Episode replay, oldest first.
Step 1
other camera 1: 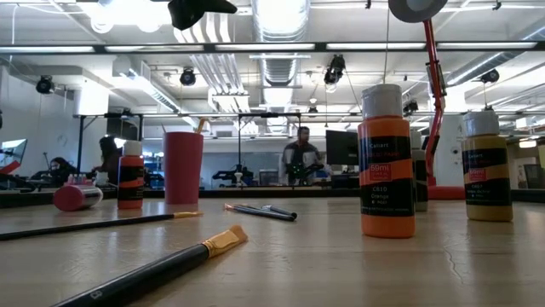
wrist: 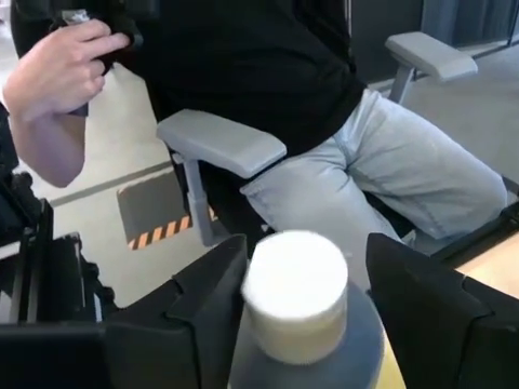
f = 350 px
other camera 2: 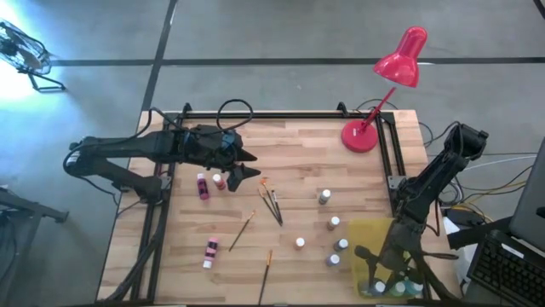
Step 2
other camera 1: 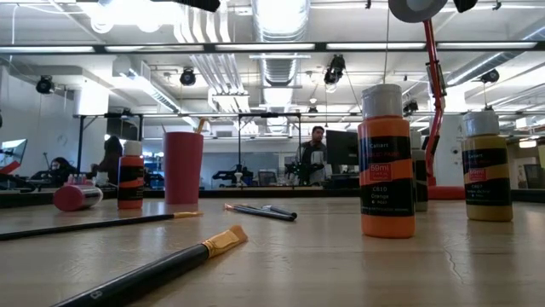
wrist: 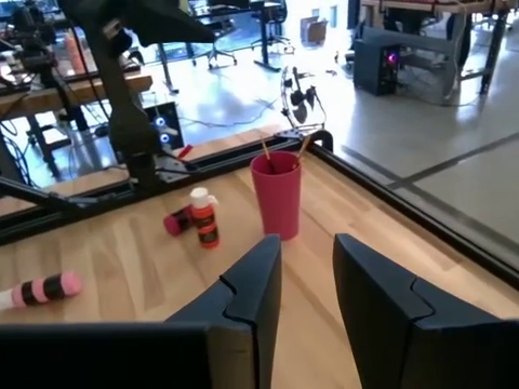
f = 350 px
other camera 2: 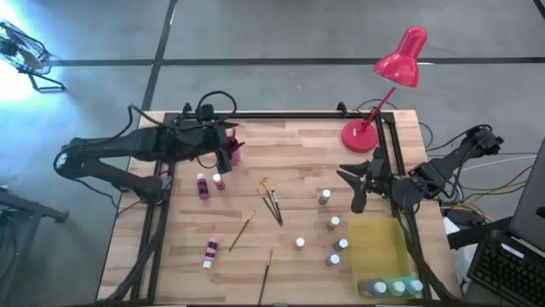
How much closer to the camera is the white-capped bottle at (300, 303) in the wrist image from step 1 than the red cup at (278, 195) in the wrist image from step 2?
44.5 cm
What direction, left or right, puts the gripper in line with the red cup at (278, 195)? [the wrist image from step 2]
left
